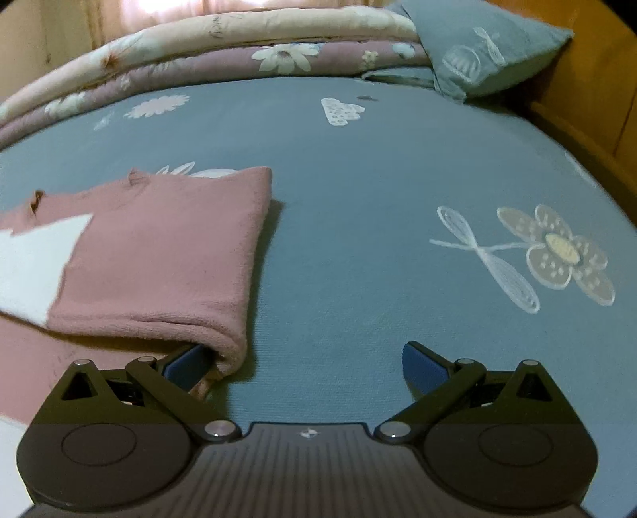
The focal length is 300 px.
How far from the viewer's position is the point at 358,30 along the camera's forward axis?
0.56 m

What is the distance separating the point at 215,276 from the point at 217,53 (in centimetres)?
73.2

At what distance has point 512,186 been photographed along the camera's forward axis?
0.29 m

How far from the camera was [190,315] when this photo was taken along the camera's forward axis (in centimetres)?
12.5

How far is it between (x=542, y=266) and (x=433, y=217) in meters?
0.11

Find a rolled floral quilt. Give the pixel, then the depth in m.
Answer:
(198, 48), 0.568 m

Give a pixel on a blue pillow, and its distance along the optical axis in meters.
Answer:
(490, 52), 0.430 meters

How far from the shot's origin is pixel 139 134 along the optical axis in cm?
39.2

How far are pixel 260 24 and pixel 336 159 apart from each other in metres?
0.58

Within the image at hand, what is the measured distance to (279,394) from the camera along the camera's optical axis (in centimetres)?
14.3

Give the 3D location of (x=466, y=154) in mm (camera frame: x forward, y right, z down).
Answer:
(338, 213, -163)

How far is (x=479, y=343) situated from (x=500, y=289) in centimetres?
5.6

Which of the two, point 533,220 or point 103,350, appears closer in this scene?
point 103,350

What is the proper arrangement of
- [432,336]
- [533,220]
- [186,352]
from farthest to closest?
1. [533,220]
2. [432,336]
3. [186,352]

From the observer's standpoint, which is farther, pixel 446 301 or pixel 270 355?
pixel 446 301

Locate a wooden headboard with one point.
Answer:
(589, 92)

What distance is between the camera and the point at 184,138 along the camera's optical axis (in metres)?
0.36

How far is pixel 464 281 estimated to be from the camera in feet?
0.63

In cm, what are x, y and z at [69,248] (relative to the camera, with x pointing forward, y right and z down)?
(19.3, -20.5, -2.2)

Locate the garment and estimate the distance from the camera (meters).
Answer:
(159, 255), 0.165 meters

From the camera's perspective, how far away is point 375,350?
160 mm
